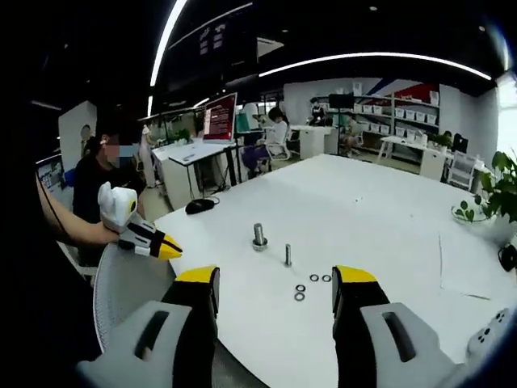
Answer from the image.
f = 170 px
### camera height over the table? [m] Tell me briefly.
It's 0.291 meters up.

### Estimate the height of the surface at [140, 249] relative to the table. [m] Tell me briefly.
Its height is 0.117 meters.

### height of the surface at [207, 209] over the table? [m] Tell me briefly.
Its height is 0.000 meters.

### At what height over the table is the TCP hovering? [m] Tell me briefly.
The tips are 0.186 meters up.

